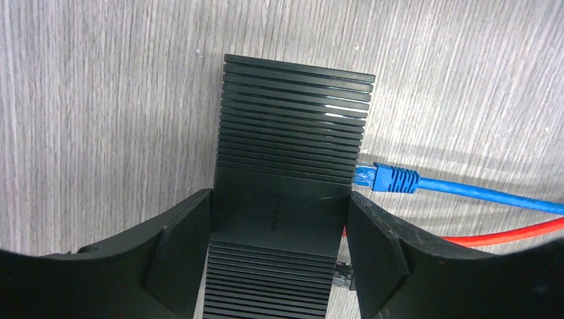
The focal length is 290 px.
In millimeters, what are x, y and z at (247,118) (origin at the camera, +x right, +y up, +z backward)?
(-15, 19, -129)

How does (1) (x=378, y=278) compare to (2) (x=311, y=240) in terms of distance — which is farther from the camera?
(2) (x=311, y=240)

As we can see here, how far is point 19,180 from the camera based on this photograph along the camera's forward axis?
154mm

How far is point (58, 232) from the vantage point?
16.2 centimetres

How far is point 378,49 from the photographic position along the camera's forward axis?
15.2 centimetres

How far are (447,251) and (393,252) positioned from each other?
0.014m

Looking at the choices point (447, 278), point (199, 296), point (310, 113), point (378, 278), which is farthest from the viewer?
point (199, 296)

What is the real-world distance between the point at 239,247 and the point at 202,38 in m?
0.106

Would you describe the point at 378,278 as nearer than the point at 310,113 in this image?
Yes

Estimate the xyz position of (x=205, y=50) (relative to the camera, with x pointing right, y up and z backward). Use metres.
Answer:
(-0.039, 0.056, -0.145)

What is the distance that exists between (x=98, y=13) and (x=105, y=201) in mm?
97

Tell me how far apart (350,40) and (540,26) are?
106 millimetres

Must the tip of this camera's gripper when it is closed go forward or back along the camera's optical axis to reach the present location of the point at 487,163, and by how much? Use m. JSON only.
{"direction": "forward", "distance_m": 0.024}

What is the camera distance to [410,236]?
0.272 feet

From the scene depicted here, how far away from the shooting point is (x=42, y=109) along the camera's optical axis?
146 millimetres

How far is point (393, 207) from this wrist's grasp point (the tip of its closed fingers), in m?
0.077

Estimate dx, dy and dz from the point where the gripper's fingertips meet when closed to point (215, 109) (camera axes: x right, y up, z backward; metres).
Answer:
(-0.032, 0.045, -0.003)

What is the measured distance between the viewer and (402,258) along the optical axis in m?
0.073

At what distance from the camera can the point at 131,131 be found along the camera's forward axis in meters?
0.152

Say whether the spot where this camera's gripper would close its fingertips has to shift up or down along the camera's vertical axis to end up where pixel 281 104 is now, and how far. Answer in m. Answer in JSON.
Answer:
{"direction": "up", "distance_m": 0.043}

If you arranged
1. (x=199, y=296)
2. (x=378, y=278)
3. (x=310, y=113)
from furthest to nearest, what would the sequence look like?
1. (x=199, y=296)
2. (x=310, y=113)
3. (x=378, y=278)

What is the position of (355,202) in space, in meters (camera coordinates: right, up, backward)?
(0.031, -0.018, -0.121)

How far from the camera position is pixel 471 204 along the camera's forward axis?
0.179 metres

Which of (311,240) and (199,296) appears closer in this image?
(311,240)

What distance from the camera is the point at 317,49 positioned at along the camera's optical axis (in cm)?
14.9

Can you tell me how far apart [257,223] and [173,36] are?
102 millimetres

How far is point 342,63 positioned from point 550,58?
0.120 m
